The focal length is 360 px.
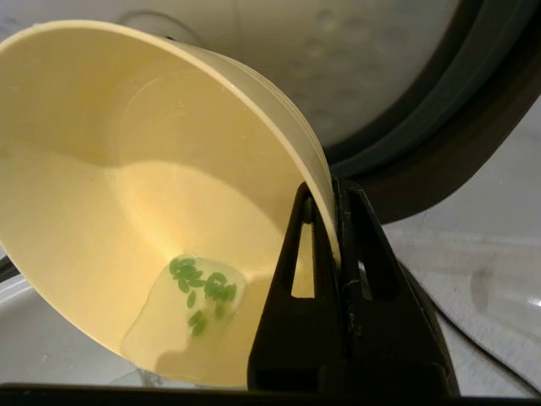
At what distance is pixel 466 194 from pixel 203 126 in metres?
0.306

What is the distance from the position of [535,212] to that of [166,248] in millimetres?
365

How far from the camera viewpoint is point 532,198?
34.5 cm

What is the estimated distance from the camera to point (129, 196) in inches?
7.38

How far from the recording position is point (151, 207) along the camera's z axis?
189 millimetres

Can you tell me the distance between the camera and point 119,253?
0.184 metres

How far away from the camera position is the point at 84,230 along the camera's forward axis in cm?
17.7

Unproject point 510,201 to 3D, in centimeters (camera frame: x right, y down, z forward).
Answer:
(24.5, -0.2, 35.3)

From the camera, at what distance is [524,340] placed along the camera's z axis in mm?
338

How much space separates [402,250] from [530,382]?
16.9 centimetres

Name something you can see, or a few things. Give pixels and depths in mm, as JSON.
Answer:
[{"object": "pale-yellow bowl", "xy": [101, 185], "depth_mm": 181}]

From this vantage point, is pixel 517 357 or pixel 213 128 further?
pixel 517 357

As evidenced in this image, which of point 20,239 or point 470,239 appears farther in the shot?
point 470,239

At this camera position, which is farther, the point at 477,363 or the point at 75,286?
the point at 477,363

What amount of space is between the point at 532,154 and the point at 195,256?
313mm

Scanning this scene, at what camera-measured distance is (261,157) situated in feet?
0.508

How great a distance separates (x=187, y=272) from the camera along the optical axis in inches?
7.42

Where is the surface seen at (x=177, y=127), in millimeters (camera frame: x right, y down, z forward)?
(-41, -34, 165)
